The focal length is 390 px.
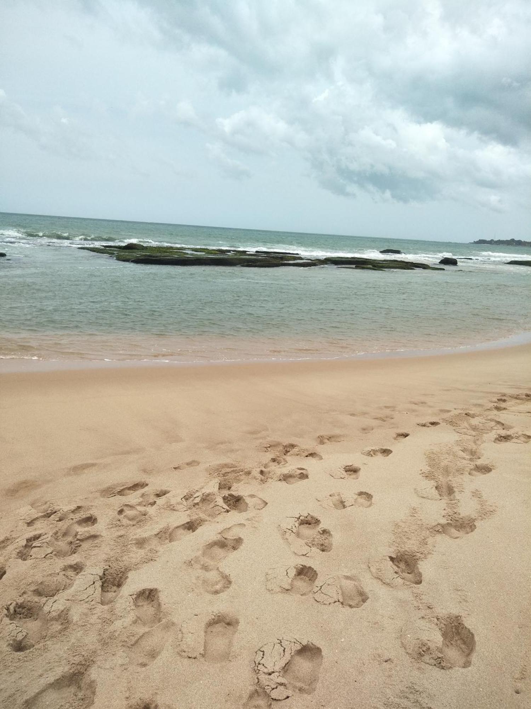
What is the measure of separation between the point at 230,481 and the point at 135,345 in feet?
17.8

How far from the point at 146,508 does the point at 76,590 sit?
2.49ft

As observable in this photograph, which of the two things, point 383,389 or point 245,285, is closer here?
point 383,389

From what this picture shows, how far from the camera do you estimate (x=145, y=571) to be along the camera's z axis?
231 cm

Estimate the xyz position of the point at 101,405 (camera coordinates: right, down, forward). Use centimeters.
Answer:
(-205, 63, 486)

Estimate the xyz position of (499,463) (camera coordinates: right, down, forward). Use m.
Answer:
(2.12, 0.98, 3.52)

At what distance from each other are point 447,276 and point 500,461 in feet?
96.8

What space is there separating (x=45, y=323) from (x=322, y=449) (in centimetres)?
807

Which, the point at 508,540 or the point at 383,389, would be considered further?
the point at 383,389

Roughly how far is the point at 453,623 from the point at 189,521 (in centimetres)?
169

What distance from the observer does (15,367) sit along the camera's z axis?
6152mm

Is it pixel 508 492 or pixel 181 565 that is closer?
pixel 181 565

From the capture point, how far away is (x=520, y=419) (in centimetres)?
463

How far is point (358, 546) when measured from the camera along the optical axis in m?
2.52

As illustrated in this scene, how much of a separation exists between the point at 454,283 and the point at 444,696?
2628 centimetres

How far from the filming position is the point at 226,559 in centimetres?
241

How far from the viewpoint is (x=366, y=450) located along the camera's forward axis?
3859 mm

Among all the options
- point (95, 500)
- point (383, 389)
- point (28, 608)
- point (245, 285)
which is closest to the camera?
point (28, 608)

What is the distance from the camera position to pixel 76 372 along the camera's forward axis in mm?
6109

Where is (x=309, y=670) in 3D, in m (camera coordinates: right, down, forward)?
(0.21, 1.46, 1.80)

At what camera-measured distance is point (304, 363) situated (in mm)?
7320

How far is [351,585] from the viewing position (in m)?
2.23

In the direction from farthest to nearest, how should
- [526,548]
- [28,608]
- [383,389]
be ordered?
[383,389] → [526,548] → [28,608]
